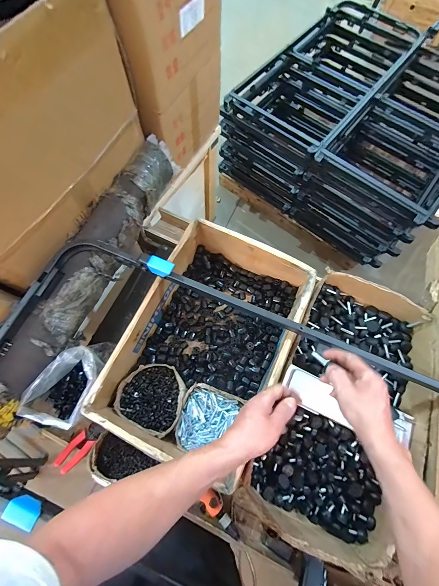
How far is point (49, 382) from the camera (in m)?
0.577
